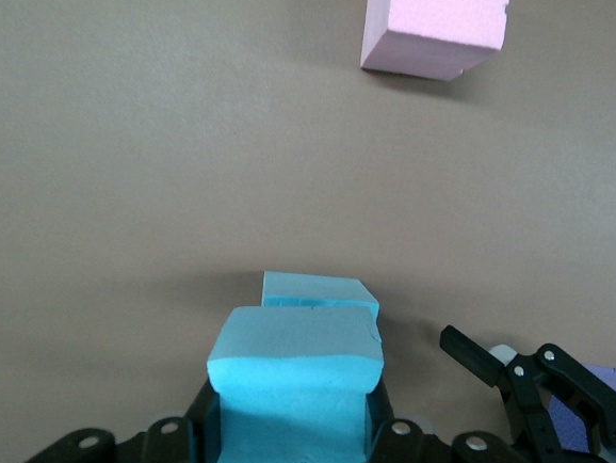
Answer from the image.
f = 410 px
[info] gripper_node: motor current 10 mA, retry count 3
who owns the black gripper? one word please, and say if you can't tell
unknown
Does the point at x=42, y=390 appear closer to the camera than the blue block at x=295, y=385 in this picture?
No.
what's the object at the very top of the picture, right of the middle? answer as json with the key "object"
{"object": "pink block"}
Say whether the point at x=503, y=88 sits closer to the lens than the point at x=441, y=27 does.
No.
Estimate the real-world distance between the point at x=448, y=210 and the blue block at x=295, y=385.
17.8 cm.
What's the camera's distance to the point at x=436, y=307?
27.9 cm.
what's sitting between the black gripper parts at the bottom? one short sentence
a light blue block is between the black gripper parts.
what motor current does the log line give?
10 mA
